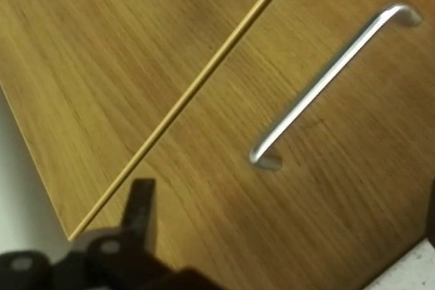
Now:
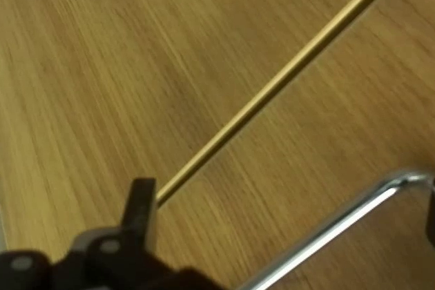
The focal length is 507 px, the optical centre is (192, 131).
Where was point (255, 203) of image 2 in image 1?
[273, 75]
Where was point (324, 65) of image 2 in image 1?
out of view
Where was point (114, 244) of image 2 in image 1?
on the gripper
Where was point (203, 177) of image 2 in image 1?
[225, 67]
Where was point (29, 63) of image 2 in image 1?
[45, 17]
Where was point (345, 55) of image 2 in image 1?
out of view
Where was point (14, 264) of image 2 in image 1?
on the gripper
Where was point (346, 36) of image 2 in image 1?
out of view
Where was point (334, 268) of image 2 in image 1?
[344, 106]
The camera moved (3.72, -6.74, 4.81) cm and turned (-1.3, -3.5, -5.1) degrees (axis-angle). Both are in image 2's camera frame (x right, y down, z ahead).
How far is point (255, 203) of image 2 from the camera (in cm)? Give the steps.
In image 1: (273, 75)
Lens distortion: small
Corrected for the turn = (273, 75) rotated by (1.3, 3.5, 5.1) degrees = (311, 72)
Shift in y = 72 − 203 = -131 px
Pixels from centre = 72 − 131 = -59 px
Depth = (focal length × move down − pixels from centre × move ahead) / shift = (507 × (-6.74) − (-59) × 4.81) / (-131) = (-3417.18 − (-283.79)) / (-131) = -3133.39 / (-131) = 23.9 cm
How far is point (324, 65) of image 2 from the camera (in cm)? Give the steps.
In image 1: out of view, so can't triangulate
Estimated depth ≈ 22.8 cm
